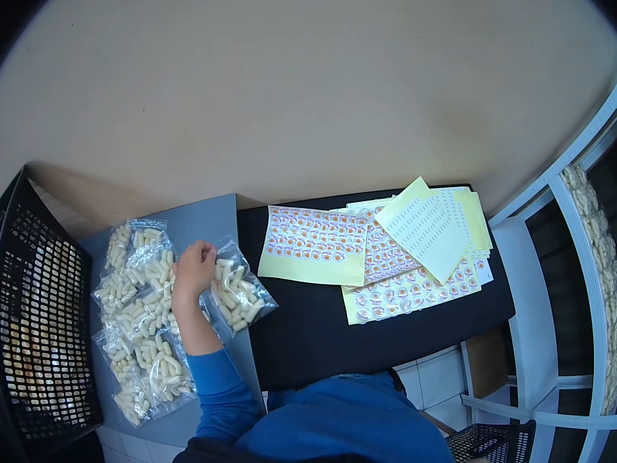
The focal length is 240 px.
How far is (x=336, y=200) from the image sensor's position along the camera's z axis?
546 millimetres

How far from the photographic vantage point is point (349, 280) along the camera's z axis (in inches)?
17.08

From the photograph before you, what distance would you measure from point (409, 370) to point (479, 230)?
101.3 cm

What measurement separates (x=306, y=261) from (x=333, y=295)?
0.086 metres

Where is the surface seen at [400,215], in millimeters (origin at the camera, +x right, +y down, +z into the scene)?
(205, -38, 501)

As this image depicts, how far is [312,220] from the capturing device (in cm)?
49.9

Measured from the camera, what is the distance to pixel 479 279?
17.55 inches

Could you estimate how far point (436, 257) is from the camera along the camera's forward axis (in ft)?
1.509

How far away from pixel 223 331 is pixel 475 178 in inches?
29.15

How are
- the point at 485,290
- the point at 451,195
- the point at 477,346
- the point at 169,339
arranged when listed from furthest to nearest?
the point at 477,346, the point at 451,195, the point at 485,290, the point at 169,339

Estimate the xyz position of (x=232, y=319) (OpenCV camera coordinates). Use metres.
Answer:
(-0.126, 0.141, 0.356)

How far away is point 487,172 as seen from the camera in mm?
554

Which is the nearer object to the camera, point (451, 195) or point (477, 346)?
point (451, 195)

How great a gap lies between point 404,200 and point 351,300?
0.256 meters

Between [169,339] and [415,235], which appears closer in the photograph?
[169,339]

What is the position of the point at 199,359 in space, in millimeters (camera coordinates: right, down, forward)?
(-147, 166, 257)

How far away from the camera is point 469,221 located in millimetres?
510

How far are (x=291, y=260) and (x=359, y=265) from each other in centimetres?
13.5

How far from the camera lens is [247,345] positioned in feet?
1.132

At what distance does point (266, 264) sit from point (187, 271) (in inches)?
7.84

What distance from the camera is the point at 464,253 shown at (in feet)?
1.556

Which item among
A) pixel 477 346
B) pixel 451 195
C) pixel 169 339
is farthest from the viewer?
pixel 477 346

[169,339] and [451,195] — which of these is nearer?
[169,339]
